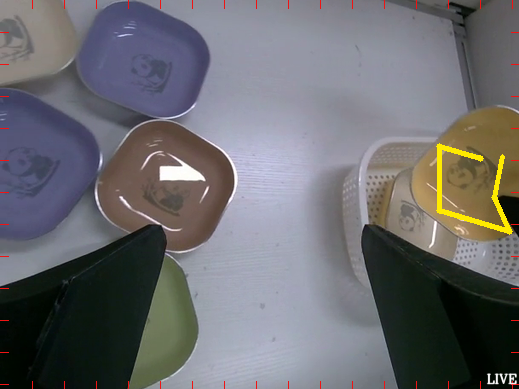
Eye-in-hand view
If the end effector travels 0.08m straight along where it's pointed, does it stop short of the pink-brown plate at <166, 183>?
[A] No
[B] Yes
B

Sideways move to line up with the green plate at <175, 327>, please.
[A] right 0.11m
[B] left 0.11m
B

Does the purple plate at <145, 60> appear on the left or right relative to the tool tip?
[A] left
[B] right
A

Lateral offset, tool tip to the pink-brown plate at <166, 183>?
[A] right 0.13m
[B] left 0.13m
B

